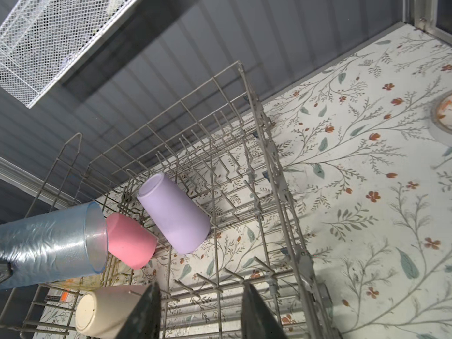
[request] In a pixel editor, which arrow, left or right, would you hold to drag a marker placed on the lilac cup @ (180,219) over to the beige cup @ (104,309)?
[A] right
[B] left
[reply] B
[request] Tapping the lilac cup @ (180,219) on its right side as the camera sees it: will that move the lilac cup @ (180,219) away from the beige cup @ (104,309)?
[A] no
[B] yes
[reply] A
[request] Turning the camera which way, left or right, would fail to move the pink cup @ (132,243) toward the centre of the frame?
[A] left
[B] right
[reply] B
